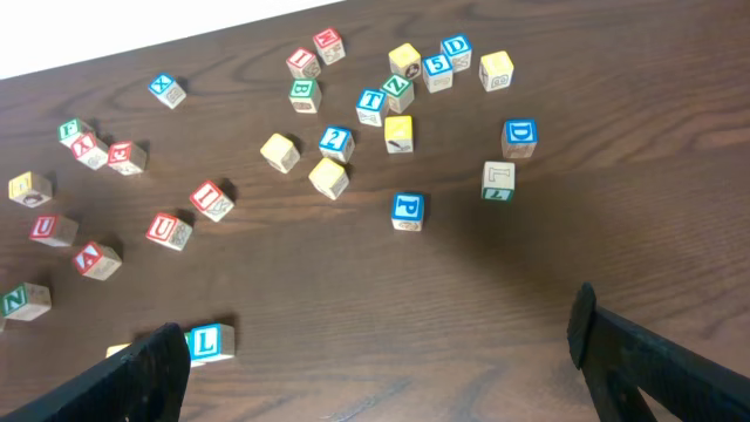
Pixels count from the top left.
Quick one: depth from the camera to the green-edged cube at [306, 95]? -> Approx. 468 mm
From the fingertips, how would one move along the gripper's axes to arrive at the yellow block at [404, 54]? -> Right 38 mm, then up 51 mm, then forward 436 mm
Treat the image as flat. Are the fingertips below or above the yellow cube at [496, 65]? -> Below
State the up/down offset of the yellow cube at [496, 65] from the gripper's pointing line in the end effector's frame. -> Up 41 mm
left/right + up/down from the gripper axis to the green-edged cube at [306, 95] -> Left 83 mm, then up 5 mm
